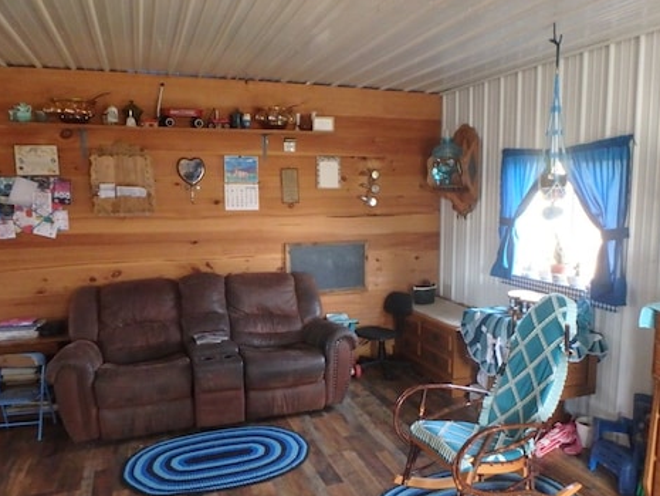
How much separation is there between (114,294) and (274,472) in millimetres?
1868

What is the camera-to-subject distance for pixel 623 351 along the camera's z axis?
332 centimetres

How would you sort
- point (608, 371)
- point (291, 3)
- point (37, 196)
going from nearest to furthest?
point (291, 3) → point (608, 371) → point (37, 196)

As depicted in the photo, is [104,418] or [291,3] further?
[104,418]

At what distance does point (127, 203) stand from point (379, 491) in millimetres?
2873

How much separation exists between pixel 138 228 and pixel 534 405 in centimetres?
325

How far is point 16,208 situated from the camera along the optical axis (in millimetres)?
4374

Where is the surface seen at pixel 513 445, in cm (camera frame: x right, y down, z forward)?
(83, 89, 252)

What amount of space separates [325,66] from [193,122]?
112 centimetres

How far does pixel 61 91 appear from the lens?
4.40m

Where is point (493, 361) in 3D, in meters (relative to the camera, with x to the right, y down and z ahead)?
(1.09, 0.76, 3.76)

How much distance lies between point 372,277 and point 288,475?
2.32 metres

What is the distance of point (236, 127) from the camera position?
4.62m

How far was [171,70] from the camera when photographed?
4408 mm

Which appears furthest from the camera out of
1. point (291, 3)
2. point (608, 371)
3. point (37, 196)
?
point (37, 196)

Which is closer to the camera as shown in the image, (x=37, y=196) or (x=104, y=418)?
(x=104, y=418)

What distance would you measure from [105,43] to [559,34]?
269 cm

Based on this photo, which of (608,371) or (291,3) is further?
(608,371)

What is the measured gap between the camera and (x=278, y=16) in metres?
3.07

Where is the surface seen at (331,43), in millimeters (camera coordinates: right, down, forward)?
(15, -1235, 3566)

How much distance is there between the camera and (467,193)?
15.8 ft

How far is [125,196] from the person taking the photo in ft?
14.9

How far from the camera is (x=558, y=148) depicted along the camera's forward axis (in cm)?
377
